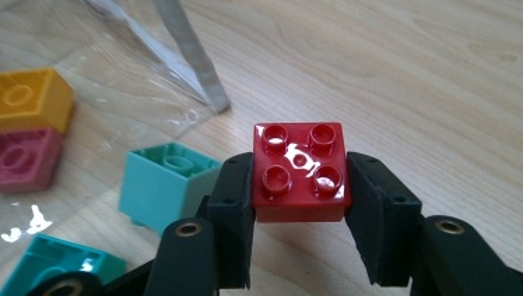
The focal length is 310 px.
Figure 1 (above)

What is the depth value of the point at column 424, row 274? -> The depth of the point at column 424, row 274 is 64 mm.
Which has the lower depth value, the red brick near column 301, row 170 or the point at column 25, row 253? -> Of the red brick near column 301, row 170 and the point at column 25, row 253, nearest the camera position is the red brick near column 301, row 170.
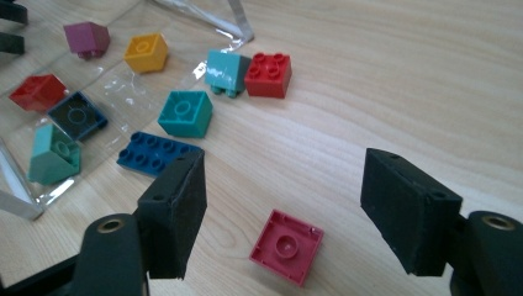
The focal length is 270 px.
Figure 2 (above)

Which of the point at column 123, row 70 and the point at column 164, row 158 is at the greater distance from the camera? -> Of the point at column 123, row 70 and the point at column 164, row 158, the camera is farther from the point at column 123, row 70.
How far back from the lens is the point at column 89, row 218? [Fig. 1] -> The scene depth at the point at column 89, row 218 is 148 mm.
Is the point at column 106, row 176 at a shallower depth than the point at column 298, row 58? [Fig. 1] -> Yes.
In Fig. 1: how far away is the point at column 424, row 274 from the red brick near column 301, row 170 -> The distance from the red brick near column 301, row 170 to the point at column 424, row 274 is 44 mm.
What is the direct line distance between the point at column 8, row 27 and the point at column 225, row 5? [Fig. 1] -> The direct distance between the point at column 8, row 27 and the point at column 225, row 5 works out to 159 mm.
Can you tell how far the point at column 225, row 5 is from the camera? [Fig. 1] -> From the look of it, the point at column 225, row 5 is 226 mm from the camera.
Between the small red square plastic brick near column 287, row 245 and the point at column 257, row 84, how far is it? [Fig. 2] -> Between the point at column 257, row 84 and the small red square plastic brick near column 287, row 245, the distance is 124 mm.
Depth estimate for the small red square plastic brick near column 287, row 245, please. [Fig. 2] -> The scene depth at the small red square plastic brick near column 287, row 245 is 154 mm.
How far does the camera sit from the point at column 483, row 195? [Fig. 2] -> The point at column 483, row 195 sits 154 mm from the camera.
